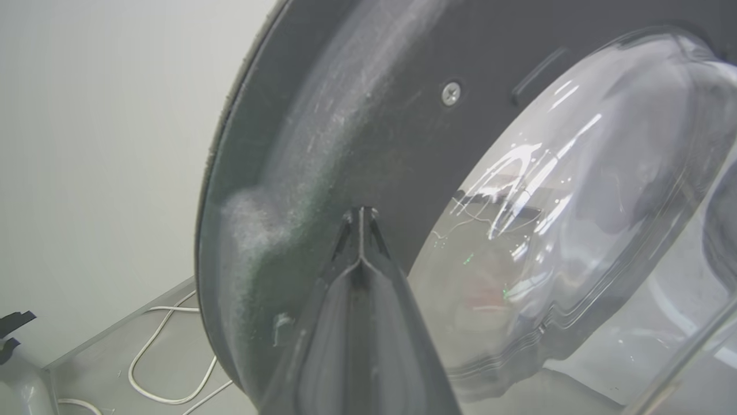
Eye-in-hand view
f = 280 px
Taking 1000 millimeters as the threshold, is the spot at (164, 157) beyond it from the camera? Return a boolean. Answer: false
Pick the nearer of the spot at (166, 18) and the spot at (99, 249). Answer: the spot at (166, 18)
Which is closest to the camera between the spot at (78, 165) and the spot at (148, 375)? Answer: the spot at (78, 165)
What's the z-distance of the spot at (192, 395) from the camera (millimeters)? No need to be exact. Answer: 581 millimeters
